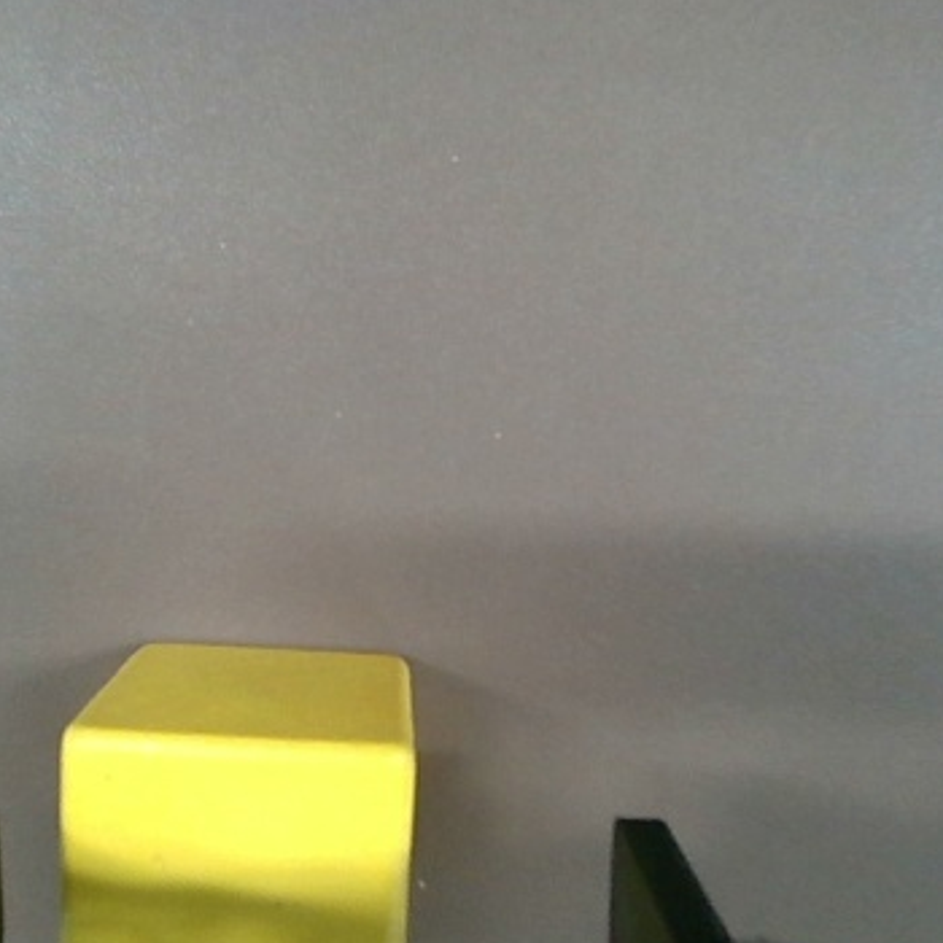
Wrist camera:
(1) Which way is the small bright yellow cube @ column 238, row 852 from the fingertips, left or right, and how far?
Solution: 0.010 meters left
